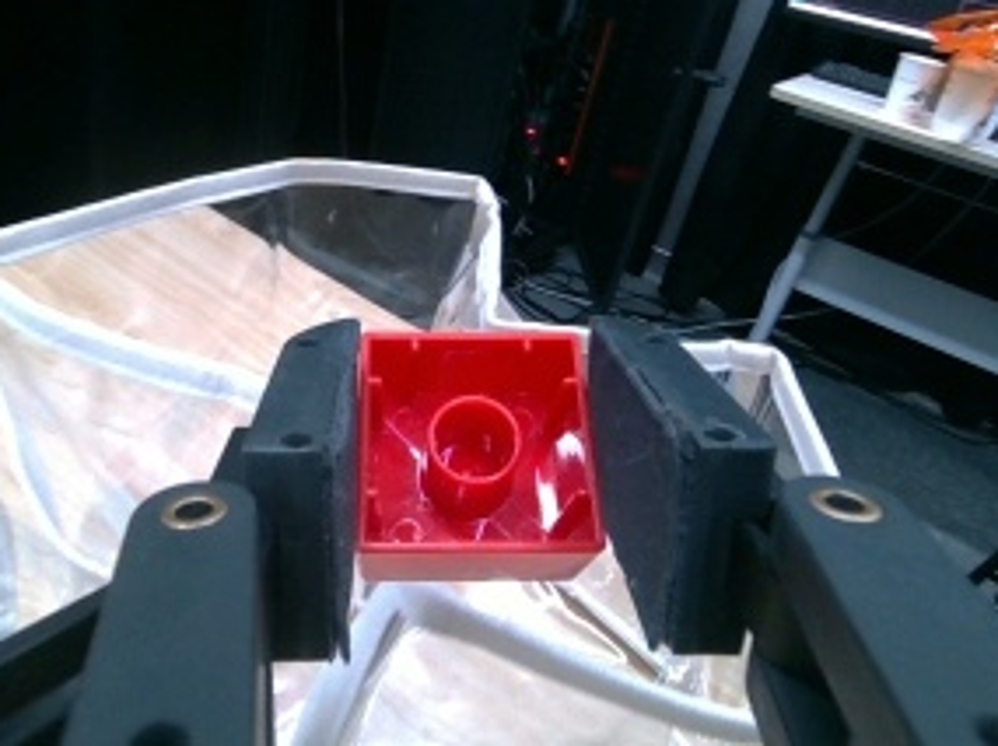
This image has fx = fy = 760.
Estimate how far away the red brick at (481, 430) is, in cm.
10.2
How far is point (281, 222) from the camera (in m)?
0.323
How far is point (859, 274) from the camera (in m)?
1.774
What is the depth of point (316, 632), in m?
0.076
